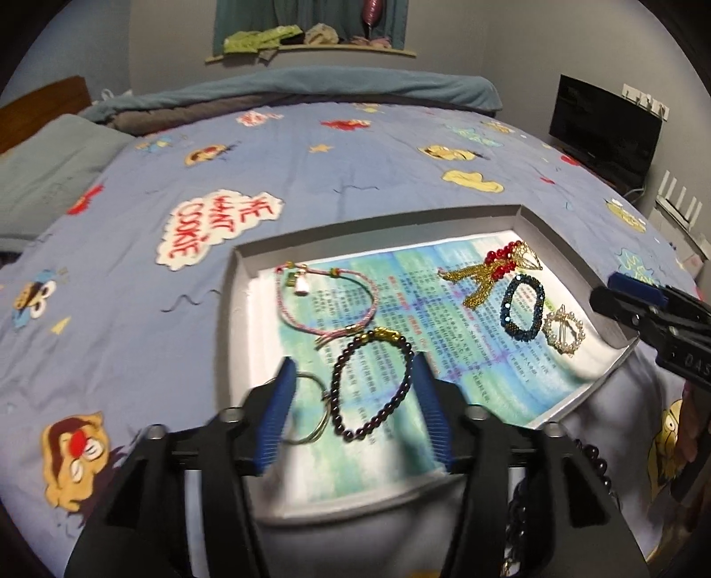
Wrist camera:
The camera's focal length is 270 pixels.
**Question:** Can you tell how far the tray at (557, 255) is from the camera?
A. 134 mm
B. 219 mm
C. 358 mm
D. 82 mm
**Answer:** B. 219 mm

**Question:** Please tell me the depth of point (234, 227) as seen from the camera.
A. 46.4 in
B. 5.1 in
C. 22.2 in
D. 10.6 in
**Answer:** D. 10.6 in

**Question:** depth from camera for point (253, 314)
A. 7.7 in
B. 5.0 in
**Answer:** A. 7.7 in

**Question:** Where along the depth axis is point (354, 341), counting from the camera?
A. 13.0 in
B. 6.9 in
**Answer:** B. 6.9 in

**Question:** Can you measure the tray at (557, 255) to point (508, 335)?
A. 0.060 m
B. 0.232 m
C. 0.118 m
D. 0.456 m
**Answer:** C. 0.118 m

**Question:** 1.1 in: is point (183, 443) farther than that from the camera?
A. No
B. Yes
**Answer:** B. Yes

